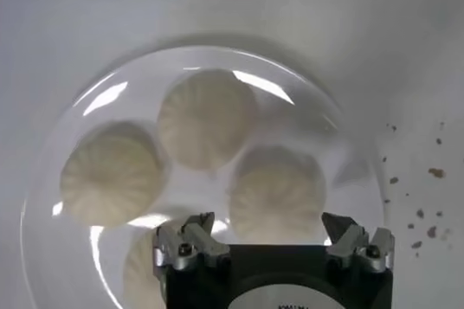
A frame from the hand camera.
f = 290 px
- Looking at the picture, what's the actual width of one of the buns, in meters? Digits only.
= 0.075
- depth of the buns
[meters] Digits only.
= 0.230
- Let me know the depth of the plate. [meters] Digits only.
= 0.249
